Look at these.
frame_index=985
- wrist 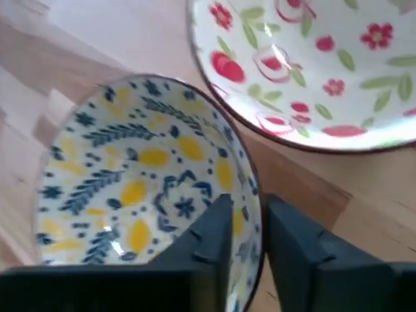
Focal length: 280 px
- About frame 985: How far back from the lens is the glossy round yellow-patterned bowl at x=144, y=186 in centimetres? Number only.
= 16.8
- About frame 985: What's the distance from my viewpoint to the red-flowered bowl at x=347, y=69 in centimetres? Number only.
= 13.3
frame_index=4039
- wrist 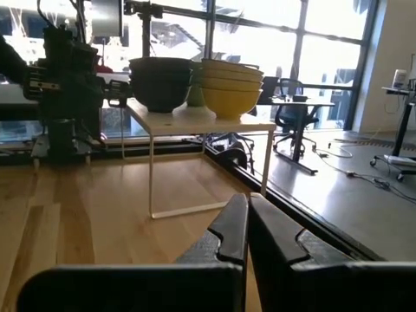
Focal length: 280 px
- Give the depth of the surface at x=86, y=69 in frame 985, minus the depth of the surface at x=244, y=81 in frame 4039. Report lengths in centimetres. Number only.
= -25.4
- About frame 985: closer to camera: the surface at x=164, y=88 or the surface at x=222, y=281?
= surface at x=222, y=281
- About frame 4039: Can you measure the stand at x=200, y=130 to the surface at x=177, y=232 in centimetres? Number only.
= 16.4
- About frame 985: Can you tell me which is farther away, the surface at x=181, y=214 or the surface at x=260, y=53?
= surface at x=181, y=214
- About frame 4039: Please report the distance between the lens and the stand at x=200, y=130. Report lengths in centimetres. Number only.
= 45.6
